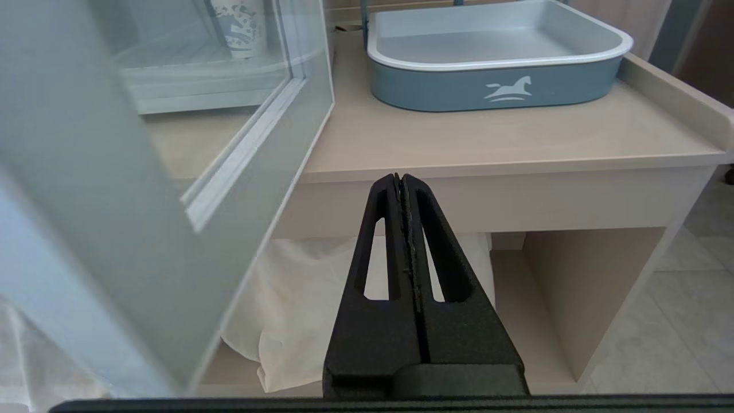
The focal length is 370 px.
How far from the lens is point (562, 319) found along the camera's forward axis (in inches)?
28.33

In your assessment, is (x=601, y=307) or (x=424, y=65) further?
(x=601, y=307)

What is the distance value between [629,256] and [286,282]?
527 mm

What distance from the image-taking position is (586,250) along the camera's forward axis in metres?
0.629

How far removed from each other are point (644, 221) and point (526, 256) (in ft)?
1.542

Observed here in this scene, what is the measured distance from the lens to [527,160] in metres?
0.372

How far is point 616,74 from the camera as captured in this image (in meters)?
0.505

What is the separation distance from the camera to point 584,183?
39.2 cm

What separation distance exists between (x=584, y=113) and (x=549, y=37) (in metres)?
0.286

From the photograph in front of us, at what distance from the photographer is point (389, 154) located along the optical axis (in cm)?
40.0

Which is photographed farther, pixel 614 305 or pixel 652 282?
pixel 652 282

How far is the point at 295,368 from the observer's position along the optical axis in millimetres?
697

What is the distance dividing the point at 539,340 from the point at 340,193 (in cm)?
57.5

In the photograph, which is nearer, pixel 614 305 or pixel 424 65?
pixel 424 65

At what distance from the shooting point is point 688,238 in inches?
53.14

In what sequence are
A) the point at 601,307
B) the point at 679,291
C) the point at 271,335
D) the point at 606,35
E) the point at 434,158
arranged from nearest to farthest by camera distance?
1. the point at 434,158
2. the point at 606,35
3. the point at 601,307
4. the point at 271,335
5. the point at 679,291

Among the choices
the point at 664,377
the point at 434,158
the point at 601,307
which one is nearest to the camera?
the point at 434,158

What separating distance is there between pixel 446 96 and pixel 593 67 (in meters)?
0.173

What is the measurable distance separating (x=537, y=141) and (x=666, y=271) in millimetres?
1228

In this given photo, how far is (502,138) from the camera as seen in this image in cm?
41.0

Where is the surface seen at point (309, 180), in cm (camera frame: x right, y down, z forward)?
(-6.3, -2.6, 39.0)

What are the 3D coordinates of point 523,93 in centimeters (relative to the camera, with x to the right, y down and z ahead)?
(18.6, -13.6, 45.1)

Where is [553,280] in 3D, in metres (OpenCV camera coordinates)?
(0.373, 0.152, 0.754)
